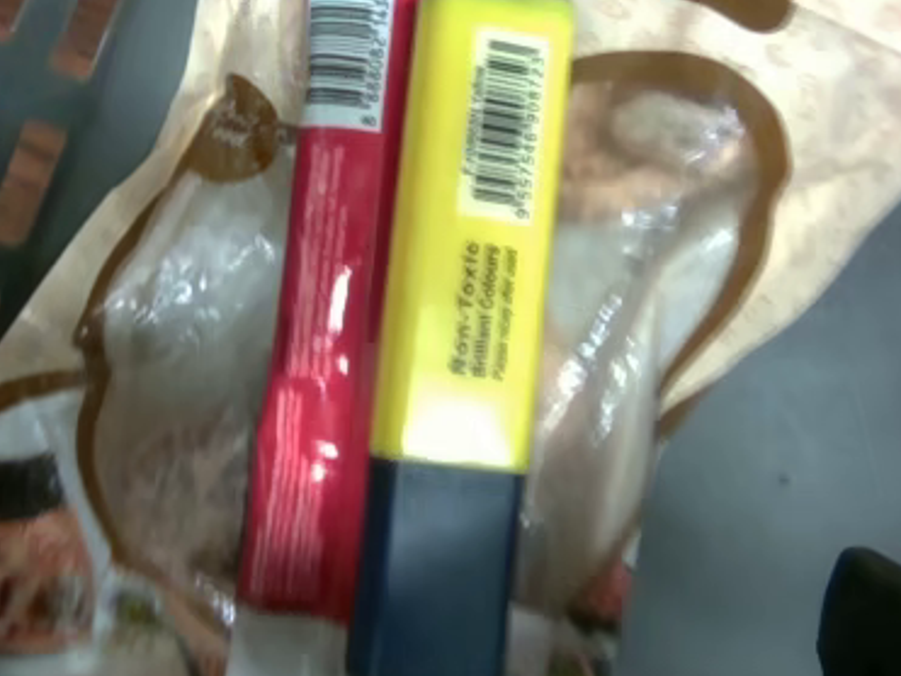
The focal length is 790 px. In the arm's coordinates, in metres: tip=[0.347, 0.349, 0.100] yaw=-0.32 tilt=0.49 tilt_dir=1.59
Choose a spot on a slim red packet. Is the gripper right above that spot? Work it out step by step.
Slim red packet: at (329, 290)
Spot straight below the gripper: (409, 547)
Offset right in the image: about -0.017 m
Offset up in the image: about 0.038 m
Image right, in the arm's axes = (cos(yaw), sin(yaw)) = (cos(-0.32), sin(-0.32)) = (0.949, -0.315)
Image up, in the arm's axes = (-sin(yaw), cos(yaw)) = (0.315, 0.949)
Move = offset right * image right + offset up * image up = -0.017 * (0.949, -0.315) + 0.038 * (0.315, 0.949) = (-0.004, 0.041) m
Target = tip + move = (0.347, 0.349) + (-0.004, 0.041) = (0.343, 0.390) m
Length of the move = sqrt((-0.004)^2 + 0.041^2) = 0.041 m
Lined up (within 0.02 m)? 0.041 >= 0.02, so no
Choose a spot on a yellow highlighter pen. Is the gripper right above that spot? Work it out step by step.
Yellow highlighter pen: at (474, 241)
Spot straight below the gripper: (409, 547)
Offset right in the image: about 0.008 m
Offset up in the image: about 0.045 m
Image right, in the arm's axes = (cos(yaw), sin(yaw)) = (cos(-0.32), sin(-0.32)) = (0.949, -0.315)
Image up, in the arm's axes = (-sin(yaw), cos(yaw)) = (0.315, 0.949)
Move = offset right * image right + offset up * image up = 0.008 * (0.949, -0.315) + 0.045 * (0.315, 0.949) = (0.022, 0.040) m
Target = tip + move = (0.347, 0.349) + (0.022, 0.040) = (0.369, 0.389) m
Length of the move = sqrt(0.022^2 + 0.040^2) = 0.046 m
Lined up (within 0.02 m)? 0.046 >= 0.02, so no
